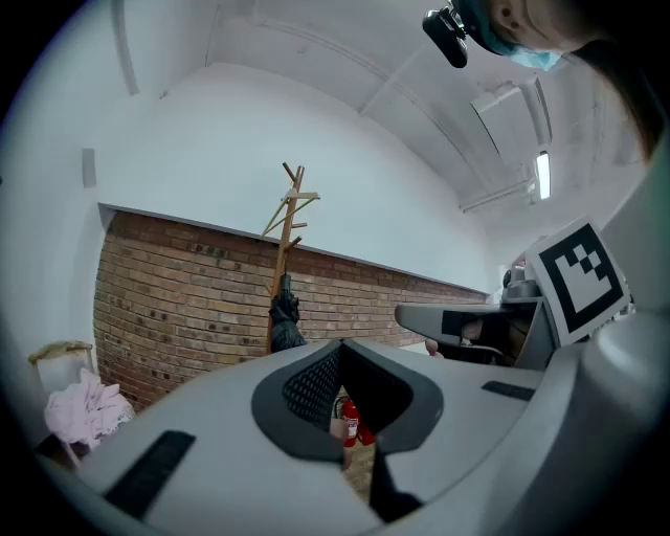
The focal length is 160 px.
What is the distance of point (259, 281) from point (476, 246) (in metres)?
3.467

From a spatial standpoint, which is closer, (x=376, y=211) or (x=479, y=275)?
(x=376, y=211)

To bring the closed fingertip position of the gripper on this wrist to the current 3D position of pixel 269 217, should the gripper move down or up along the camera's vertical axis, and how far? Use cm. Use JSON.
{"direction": "up", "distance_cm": 31.7}

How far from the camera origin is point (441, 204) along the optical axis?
1.831 meters

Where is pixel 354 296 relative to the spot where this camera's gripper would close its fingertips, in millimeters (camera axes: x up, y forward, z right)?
(-173, 1024, 117)

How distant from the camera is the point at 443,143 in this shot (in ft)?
5.088

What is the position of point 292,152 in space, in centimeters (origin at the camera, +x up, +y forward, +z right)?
(76.8, 91.1, -30.1)

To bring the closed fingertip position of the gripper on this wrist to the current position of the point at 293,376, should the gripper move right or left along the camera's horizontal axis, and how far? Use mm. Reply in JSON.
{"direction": "left", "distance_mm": 28}

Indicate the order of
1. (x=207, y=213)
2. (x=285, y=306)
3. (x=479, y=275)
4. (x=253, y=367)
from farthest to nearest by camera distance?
(x=479, y=275), (x=207, y=213), (x=285, y=306), (x=253, y=367)

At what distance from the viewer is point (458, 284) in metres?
1.733

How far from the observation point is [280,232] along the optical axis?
81.3 cm

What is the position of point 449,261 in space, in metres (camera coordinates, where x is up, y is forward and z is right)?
(0.057, 1.686, 1.366)

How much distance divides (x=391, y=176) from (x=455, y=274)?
1440mm

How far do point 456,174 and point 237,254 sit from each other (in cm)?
307.6

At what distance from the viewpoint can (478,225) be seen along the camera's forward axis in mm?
2746

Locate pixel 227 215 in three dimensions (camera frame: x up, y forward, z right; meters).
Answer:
(0.259, 0.692, -0.558)

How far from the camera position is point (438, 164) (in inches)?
74.40

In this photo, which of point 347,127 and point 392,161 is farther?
point 392,161

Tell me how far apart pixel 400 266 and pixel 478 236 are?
9.421 feet

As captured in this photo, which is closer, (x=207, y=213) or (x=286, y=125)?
(x=207, y=213)

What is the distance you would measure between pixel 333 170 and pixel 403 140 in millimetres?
1419

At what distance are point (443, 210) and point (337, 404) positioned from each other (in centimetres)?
242.7

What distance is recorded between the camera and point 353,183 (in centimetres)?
111.5

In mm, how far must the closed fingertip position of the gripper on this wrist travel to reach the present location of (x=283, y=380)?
60

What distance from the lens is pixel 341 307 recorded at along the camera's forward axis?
1073 mm

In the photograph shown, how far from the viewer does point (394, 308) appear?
1.308 meters

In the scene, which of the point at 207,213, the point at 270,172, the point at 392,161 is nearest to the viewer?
the point at 207,213
